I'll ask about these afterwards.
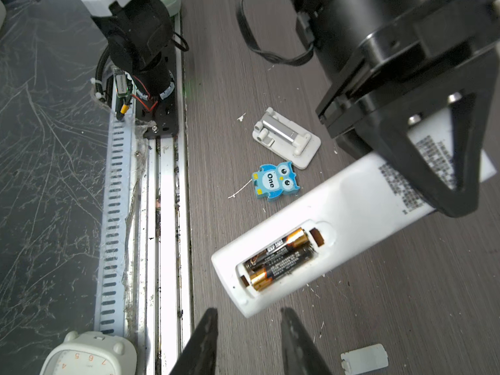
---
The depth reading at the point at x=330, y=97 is 14.8 cm.
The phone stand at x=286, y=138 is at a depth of 37.2 cm.
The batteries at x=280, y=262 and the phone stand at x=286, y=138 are 26.2 cm apart.
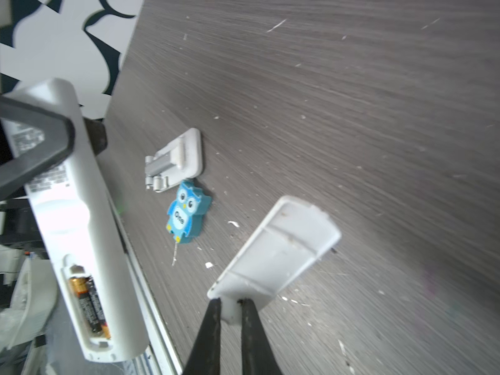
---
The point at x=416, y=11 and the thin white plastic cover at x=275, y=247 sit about 20.5 cm from each other.
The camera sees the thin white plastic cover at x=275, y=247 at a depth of 7.8 cm.
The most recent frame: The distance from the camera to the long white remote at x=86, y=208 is 12.0 cm.
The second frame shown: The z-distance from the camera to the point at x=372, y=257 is 16.3 cm.
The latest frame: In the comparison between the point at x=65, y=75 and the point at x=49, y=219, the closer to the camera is the point at x=49, y=219.
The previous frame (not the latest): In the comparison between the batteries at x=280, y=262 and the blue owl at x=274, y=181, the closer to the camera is the batteries.
